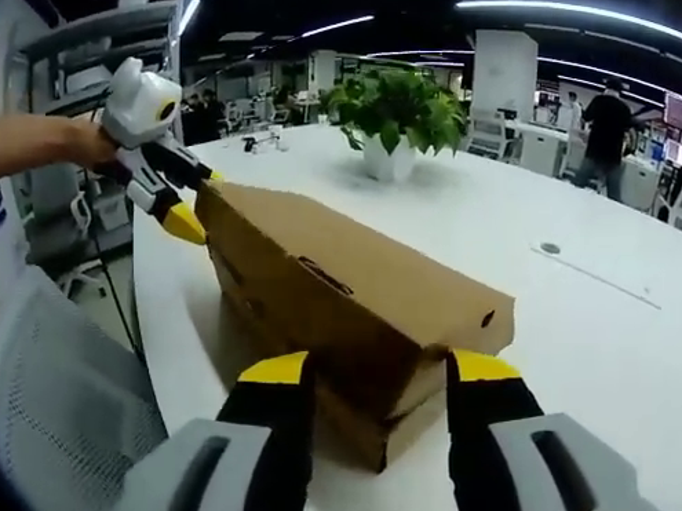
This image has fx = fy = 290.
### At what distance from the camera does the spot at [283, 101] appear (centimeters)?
543.9 cm.

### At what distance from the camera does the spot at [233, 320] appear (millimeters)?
326 mm.

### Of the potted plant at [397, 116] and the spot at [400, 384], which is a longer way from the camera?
The potted plant at [397, 116].

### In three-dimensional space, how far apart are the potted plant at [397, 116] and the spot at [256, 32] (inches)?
250.4 in.

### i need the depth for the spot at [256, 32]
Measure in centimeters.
470.6 cm.

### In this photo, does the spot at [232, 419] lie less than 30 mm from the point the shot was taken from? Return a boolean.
False

